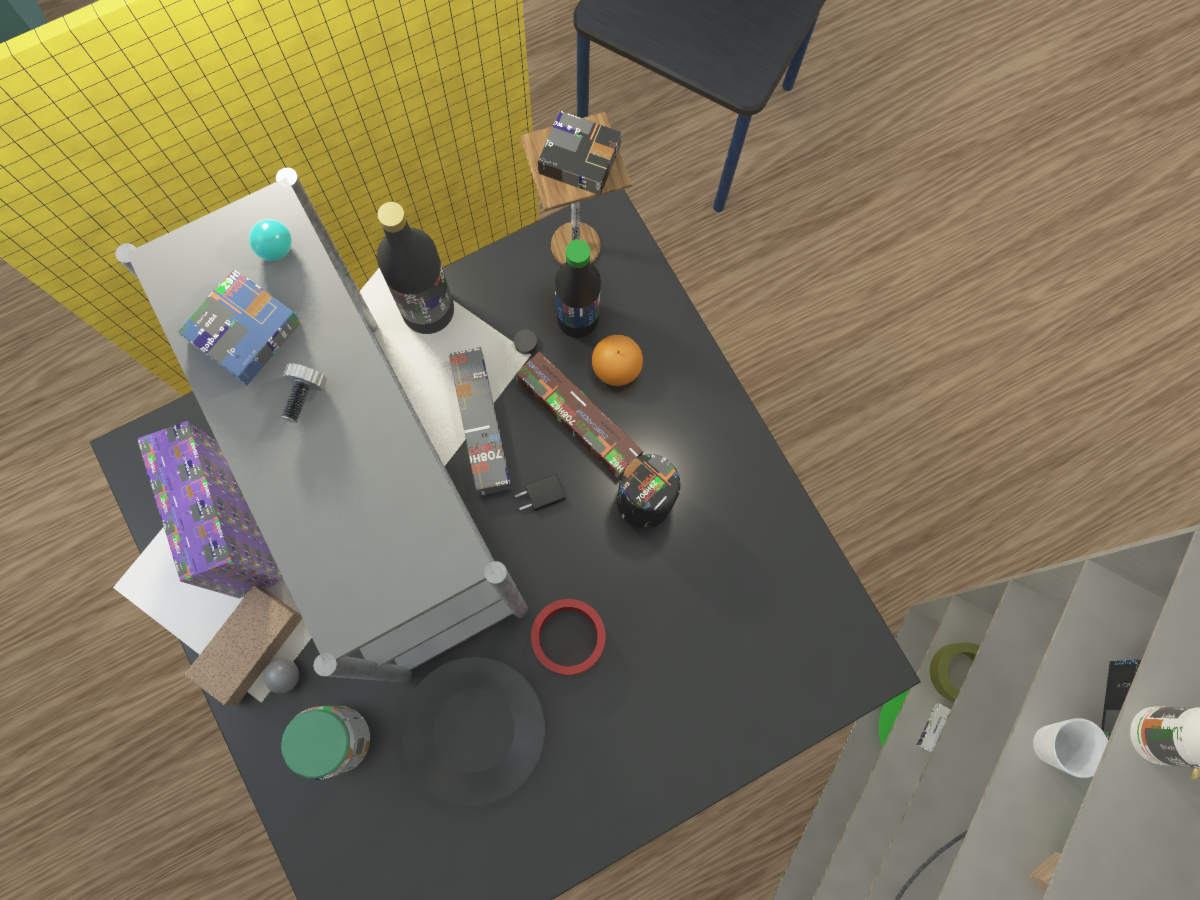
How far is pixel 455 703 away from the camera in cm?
135.6

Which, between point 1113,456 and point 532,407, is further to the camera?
point 1113,456

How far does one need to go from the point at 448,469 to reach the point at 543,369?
0.625ft

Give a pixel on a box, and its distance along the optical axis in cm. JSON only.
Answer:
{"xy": [205, 513], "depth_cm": 119.5}

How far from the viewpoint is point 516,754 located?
133.8 cm

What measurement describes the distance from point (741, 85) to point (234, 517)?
1.37m

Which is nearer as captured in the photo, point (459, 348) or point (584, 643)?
point (584, 643)

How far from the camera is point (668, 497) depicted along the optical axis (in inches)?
50.84

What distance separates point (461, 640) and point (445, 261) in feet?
3.69

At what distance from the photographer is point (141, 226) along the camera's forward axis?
5.270 ft

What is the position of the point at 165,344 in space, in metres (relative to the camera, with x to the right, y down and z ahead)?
(-0.826, -0.201, 1.968)

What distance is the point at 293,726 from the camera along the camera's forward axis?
1230 millimetres

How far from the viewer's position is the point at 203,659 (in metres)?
1.31

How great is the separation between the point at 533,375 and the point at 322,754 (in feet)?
1.83

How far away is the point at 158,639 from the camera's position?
7.420 feet

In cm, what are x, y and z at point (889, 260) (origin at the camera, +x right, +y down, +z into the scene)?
(70.0, -45.8, 250.4)

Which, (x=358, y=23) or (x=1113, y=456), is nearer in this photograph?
(x=358, y=23)

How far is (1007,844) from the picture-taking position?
1.41 m
